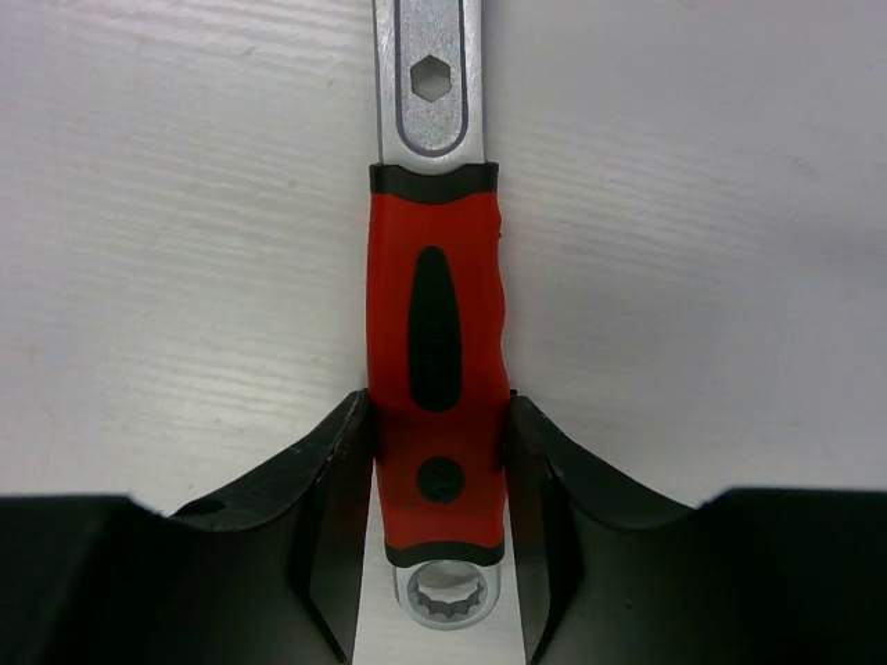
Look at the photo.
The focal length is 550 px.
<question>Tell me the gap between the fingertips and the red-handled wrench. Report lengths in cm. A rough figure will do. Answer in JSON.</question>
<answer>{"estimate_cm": 4}</answer>
